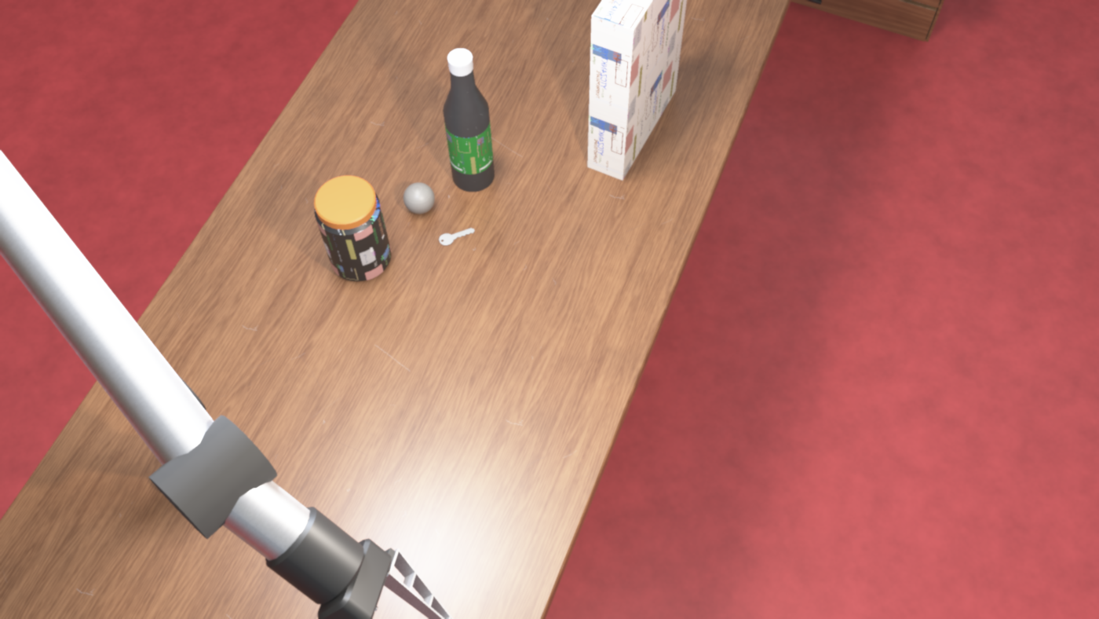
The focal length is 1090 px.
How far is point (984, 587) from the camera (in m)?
2.031
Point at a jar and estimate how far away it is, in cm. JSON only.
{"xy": [352, 228], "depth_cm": 134.3}
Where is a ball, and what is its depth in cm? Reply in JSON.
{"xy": [418, 198], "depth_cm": 146.6}
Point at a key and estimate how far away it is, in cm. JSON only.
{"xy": [450, 238], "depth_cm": 147.5}
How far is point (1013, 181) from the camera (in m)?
2.527
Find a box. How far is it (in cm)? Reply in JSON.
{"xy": [630, 77], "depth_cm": 135.3}
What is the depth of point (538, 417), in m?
1.336
